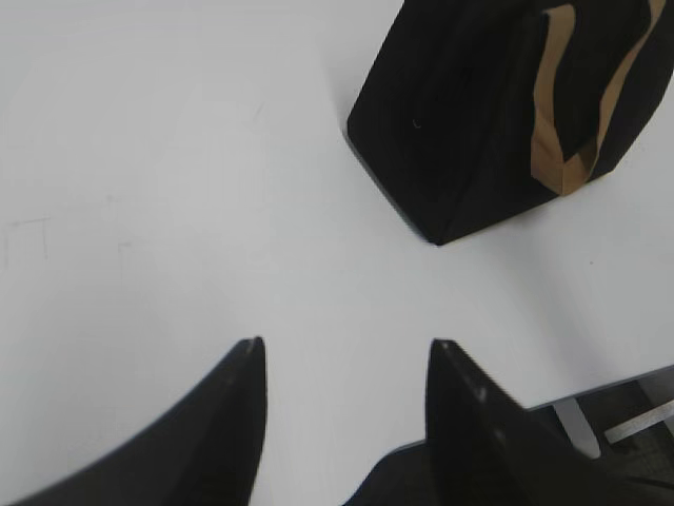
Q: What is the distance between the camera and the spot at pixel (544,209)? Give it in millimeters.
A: Around 477 mm.
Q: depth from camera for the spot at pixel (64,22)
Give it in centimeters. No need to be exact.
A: Maybe 52 cm.
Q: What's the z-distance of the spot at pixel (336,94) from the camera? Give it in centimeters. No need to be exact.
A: The spot at pixel (336,94) sits about 52 cm away.
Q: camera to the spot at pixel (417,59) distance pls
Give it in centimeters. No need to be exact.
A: Estimated at 37 cm.
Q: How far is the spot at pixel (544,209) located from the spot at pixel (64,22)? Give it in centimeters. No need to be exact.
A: Straight line: 50 cm.
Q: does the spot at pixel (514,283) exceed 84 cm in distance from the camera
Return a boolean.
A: False
